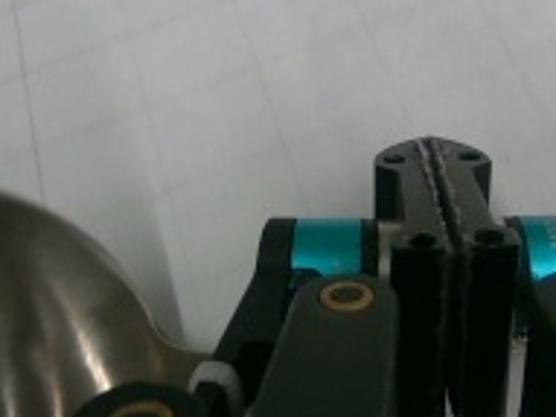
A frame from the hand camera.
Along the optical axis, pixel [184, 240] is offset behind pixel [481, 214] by 0.045 m.
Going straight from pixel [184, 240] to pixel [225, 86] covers 0.033 m.
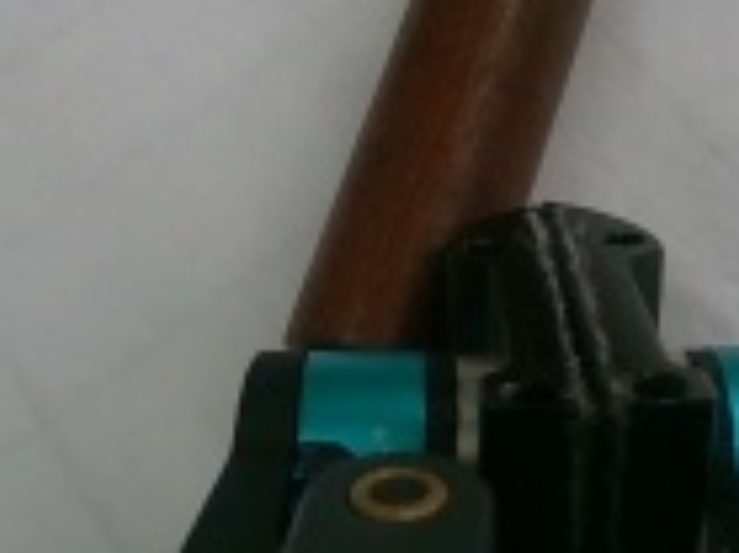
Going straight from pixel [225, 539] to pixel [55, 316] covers 0.053 m.
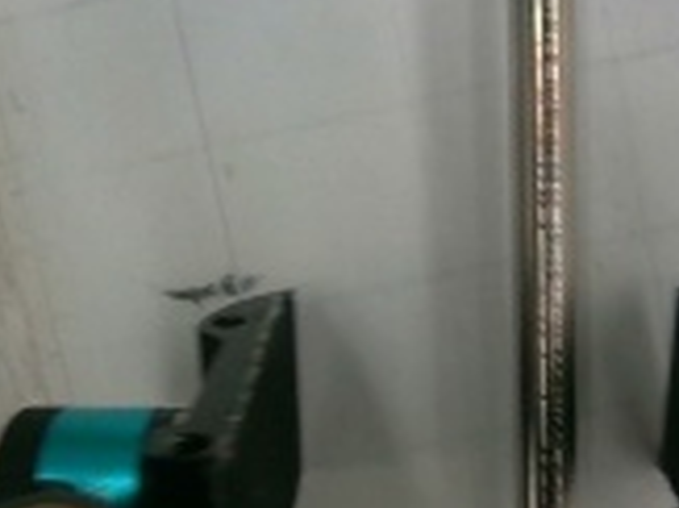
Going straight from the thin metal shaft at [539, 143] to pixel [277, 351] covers 0.041 m.
